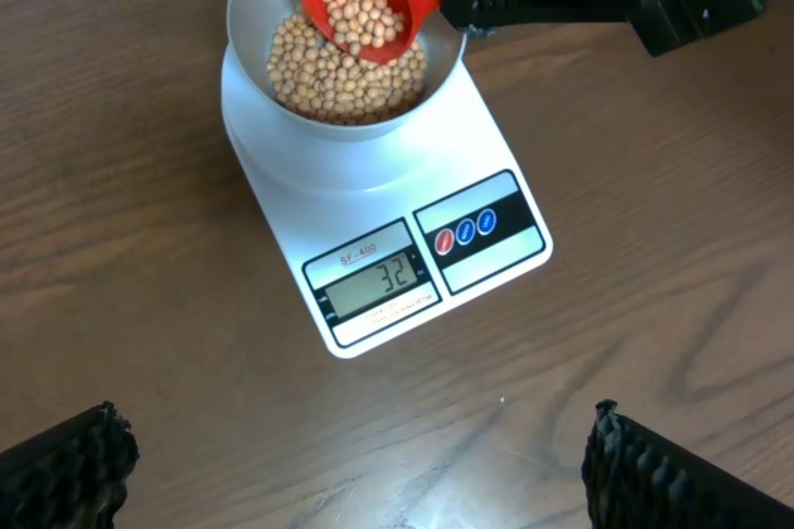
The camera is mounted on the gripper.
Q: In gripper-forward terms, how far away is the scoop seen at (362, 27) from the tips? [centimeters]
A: 20.0cm
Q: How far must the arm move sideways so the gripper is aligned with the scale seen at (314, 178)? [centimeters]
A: left by 2.7cm
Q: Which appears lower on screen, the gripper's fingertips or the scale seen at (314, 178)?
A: the gripper's fingertips
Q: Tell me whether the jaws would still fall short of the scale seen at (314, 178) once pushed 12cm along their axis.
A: yes
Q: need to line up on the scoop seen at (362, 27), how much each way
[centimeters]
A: right by 0.0cm and up by 7.4cm
